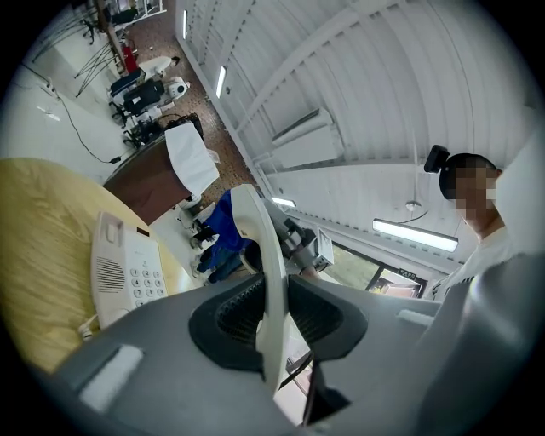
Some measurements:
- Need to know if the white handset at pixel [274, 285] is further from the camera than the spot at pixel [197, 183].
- no
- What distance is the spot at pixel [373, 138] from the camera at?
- 4.3 feet
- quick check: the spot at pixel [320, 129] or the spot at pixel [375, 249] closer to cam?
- the spot at pixel [320, 129]
